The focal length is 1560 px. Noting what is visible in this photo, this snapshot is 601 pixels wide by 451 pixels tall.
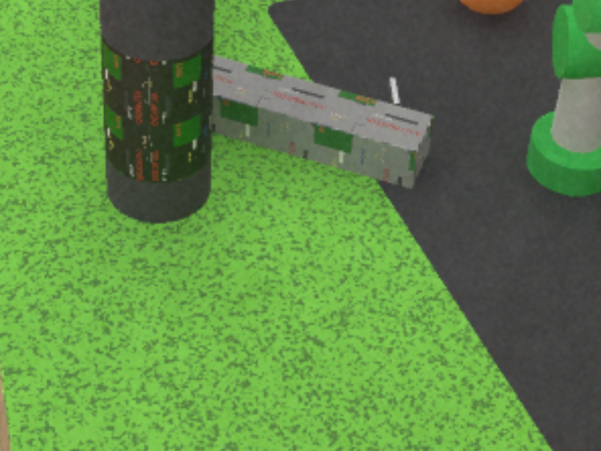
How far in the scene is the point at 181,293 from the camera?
3.580 ft

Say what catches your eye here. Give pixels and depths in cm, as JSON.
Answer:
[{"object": "bottle", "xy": [157, 43], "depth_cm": 102.3}, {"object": "box", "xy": [319, 122], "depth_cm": 116.6}]

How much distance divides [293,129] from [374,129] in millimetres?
62

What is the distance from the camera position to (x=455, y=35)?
1.31 m

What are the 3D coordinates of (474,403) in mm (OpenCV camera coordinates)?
(115, 118, 1034)

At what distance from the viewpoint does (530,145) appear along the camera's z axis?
1183 mm

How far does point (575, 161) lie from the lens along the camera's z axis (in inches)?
45.54

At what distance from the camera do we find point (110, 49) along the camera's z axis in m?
1.04

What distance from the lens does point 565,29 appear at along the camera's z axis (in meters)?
1.10

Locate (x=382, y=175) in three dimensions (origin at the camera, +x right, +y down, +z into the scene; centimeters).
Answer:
(6.2, -3.7, 117.7)

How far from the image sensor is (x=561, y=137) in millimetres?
1162

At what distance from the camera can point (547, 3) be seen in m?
1.36
